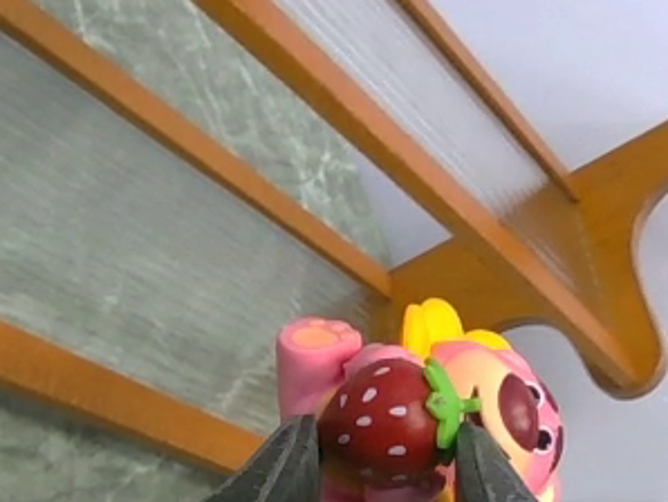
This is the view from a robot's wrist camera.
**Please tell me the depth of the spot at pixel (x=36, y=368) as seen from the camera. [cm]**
31.0 cm

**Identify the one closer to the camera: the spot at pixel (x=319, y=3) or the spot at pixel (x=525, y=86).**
The spot at pixel (x=319, y=3)

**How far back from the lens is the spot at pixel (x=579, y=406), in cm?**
62.1 cm

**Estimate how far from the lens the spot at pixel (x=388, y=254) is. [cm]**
65.2 cm

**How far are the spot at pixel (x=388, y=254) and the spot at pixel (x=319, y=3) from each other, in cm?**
35.1 cm

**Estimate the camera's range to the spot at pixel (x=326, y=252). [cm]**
55.0 cm

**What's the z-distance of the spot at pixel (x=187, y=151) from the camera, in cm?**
48.1 cm

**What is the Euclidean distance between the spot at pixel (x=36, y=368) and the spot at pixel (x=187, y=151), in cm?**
19.6 cm

